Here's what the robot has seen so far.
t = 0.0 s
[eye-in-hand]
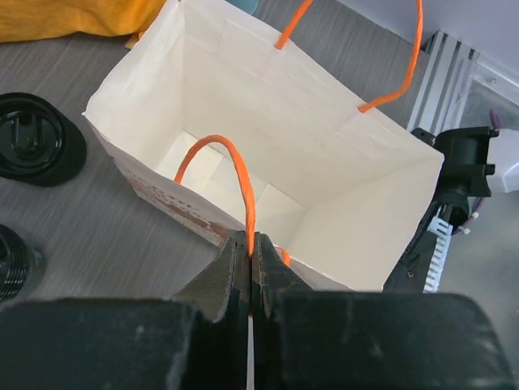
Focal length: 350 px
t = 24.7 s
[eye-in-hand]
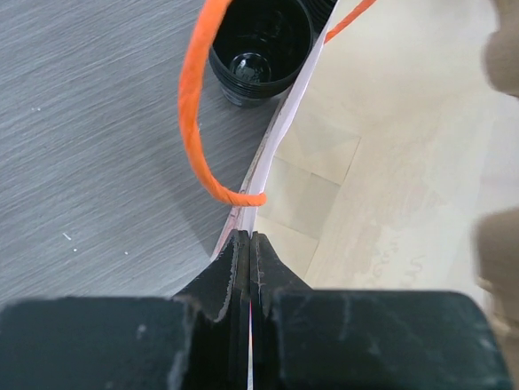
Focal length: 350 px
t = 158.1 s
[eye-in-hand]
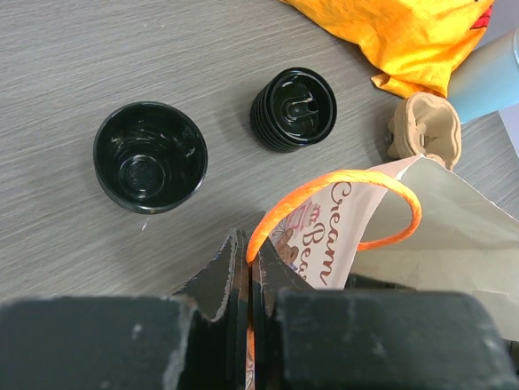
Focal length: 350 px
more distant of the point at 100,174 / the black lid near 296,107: black lid near 296,107
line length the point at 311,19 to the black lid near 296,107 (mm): 194
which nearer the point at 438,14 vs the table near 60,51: table near 60,51
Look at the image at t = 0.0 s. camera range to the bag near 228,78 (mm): 300
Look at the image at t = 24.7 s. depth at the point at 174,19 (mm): 404
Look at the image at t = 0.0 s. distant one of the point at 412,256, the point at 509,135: point at 412,256
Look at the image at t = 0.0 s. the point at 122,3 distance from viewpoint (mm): 440
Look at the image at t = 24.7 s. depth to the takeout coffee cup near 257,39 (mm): 358
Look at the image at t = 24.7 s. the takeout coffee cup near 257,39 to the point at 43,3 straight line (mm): 249
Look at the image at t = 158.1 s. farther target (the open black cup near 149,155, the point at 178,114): open black cup near 149,155
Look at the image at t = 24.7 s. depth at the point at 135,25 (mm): 398
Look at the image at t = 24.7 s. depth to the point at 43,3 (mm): 385
